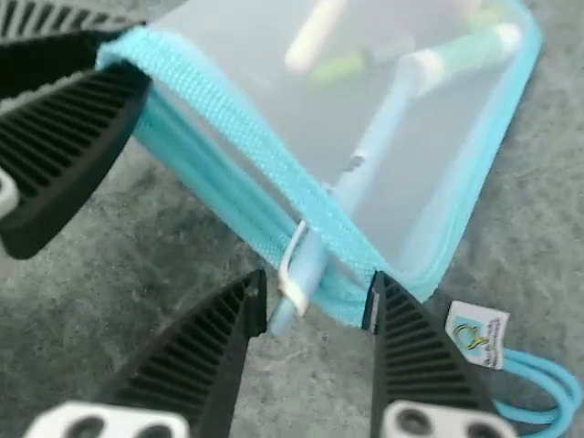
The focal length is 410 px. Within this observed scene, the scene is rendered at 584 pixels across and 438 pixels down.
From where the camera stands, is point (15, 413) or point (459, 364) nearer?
point (459, 364)

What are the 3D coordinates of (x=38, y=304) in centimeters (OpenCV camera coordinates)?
(-12.6, 4.1, 19.9)

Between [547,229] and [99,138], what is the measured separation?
8.77 inches

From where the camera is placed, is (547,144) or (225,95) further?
(547,144)

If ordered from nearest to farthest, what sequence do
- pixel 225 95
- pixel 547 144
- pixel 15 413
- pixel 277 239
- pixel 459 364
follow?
pixel 459 364 → pixel 225 95 → pixel 277 239 → pixel 15 413 → pixel 547 144

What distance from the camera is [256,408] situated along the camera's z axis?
199 millimetres

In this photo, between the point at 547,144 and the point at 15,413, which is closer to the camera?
the point at 15,413

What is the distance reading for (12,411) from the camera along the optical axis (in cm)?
19.2

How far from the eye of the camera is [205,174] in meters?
0.140

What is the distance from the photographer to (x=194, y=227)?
0.209 m

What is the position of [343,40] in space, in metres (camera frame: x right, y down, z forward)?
(0.023, -0.097, 0.224)

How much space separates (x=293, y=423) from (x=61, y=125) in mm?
168

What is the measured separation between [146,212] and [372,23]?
0.523 feet

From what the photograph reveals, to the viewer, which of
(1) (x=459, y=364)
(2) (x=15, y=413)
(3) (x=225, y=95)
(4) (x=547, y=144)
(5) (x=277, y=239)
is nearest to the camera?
(1) (x=459, y=364)

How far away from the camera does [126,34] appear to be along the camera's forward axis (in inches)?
4.64

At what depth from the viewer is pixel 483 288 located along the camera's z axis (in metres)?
0.216

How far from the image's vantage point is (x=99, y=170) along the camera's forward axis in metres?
0.099

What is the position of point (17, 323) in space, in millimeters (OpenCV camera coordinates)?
(-136, 50, 197)

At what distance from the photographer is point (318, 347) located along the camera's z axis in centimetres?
20.5

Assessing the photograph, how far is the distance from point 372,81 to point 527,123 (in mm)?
92

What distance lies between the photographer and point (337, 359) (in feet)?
0.673

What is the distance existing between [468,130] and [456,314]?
99 millimetres

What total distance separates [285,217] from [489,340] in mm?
136
